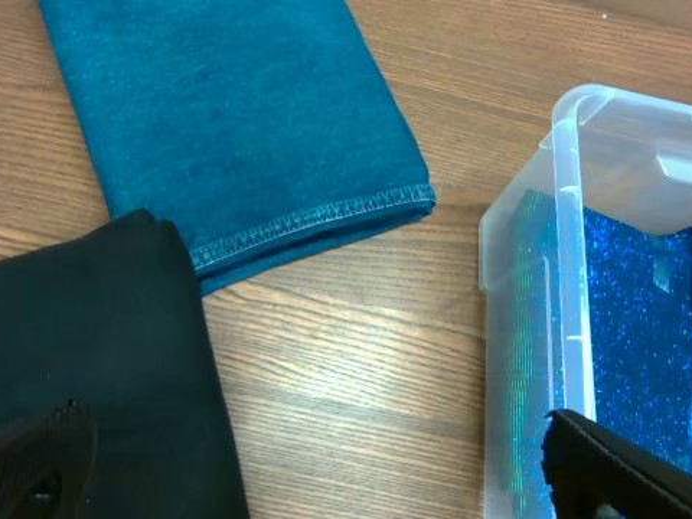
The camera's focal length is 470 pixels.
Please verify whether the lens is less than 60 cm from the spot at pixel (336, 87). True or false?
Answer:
True
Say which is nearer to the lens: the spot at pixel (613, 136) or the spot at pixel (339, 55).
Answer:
The spot at pixel (613, 136)
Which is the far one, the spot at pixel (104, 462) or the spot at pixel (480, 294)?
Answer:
The spot at pixel (480, 294)
